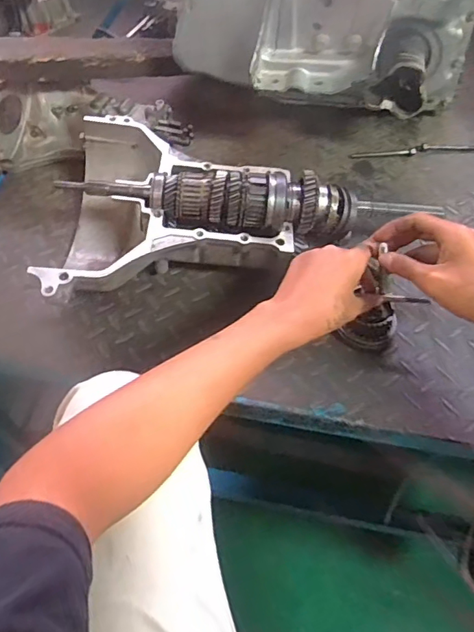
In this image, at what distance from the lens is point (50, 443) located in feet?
1.320

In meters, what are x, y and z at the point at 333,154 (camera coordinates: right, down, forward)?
(0.164, -0.280, 0.813)

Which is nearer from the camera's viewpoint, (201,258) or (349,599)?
(201,258)

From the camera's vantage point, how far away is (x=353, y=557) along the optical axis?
1.104m

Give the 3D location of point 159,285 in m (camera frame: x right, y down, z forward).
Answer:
(-0.108, -0.048, 0.673)

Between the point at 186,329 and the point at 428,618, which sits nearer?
the point at 186,329

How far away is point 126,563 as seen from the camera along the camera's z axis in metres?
0.449

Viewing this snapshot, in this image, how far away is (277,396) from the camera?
23.65 inches

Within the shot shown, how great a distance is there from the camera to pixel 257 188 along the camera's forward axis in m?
0.572

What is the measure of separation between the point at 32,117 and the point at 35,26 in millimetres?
444

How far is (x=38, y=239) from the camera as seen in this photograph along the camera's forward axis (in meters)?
0.711

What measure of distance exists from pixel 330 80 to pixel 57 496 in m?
0.586

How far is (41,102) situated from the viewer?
751mm

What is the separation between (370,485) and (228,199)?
64.5cm

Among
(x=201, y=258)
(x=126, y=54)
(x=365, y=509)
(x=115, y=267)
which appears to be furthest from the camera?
(x=365, y=509)

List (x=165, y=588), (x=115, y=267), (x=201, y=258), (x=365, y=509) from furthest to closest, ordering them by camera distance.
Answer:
(x=365, y=509) > (x=201, y=258) > (x=115, y=267) > (x=165, y=588)

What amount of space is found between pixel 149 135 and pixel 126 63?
207 mm

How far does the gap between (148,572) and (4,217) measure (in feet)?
1.777

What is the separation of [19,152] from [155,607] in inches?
26.57

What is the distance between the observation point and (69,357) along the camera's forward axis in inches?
24.15

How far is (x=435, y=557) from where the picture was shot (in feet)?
3.456

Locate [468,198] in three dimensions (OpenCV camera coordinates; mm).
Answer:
(349, -186, 748)

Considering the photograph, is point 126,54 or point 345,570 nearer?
point 126,54
